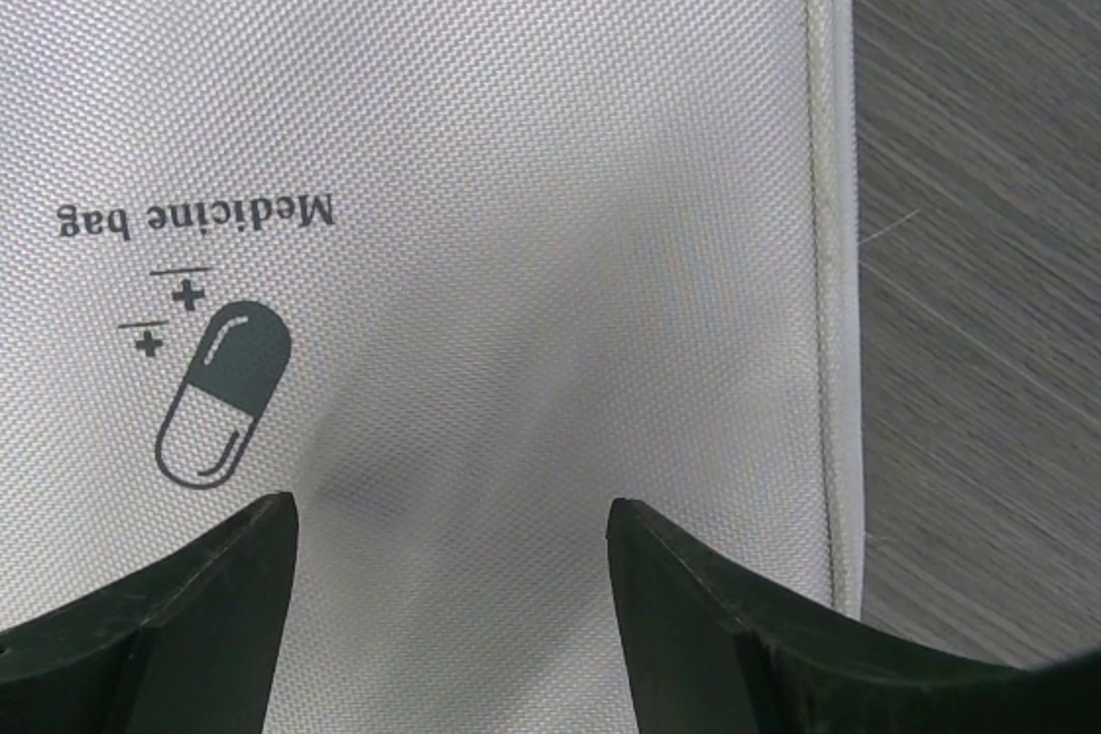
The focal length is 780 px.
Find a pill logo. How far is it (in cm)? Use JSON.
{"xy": [238, 365], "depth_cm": 15.8}
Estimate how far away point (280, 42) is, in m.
0.15
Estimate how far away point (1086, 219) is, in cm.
24.4
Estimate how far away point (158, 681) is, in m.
0.08
